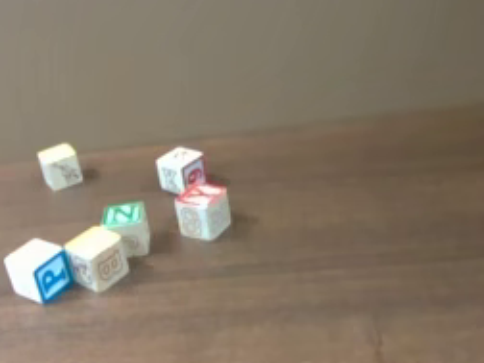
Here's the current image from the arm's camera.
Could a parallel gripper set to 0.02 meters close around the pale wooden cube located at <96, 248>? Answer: No
